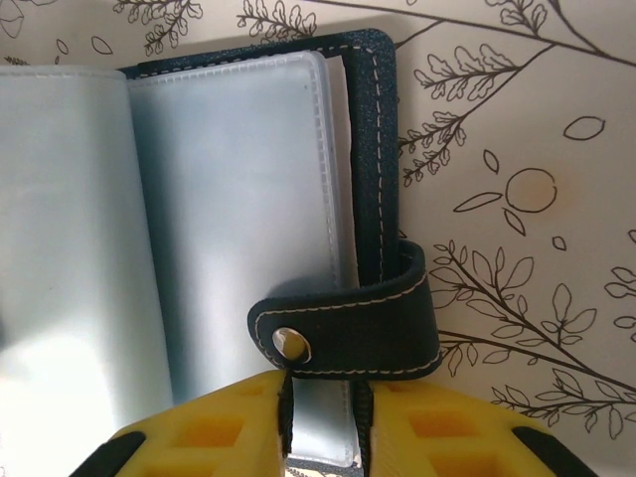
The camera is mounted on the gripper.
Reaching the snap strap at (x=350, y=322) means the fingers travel 0.4 cm right, 2.5 cm up and 0.9 cm back.
